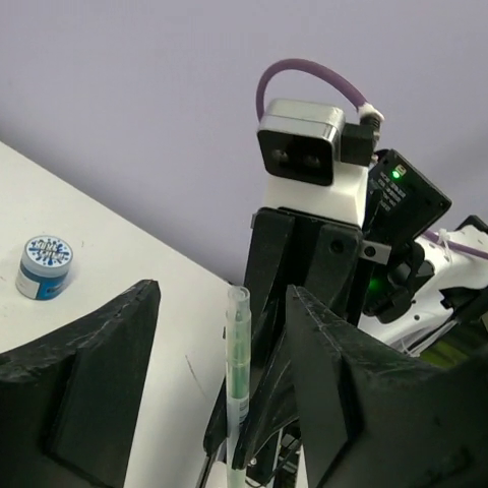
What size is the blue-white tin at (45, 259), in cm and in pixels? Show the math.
Actual size ≈ 9.0 cm
Endpoints: (37, 298), (51, 236)
Size in the image = √((51 − 37)² + (298 − 236)²) = 64 px
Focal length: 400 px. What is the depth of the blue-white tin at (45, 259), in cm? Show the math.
Depth = focal length × actual size ÷ size in the image = 400 × 9.0 ÷ 64 = 56.2 cm
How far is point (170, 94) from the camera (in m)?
0.70
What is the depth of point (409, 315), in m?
0.51
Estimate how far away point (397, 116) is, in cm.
62.0
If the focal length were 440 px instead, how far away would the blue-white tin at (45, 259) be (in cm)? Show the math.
Depth = focal length × actual size ÷ size in the image = 440 × 9.0 ÷ 64 = 61.9 cm
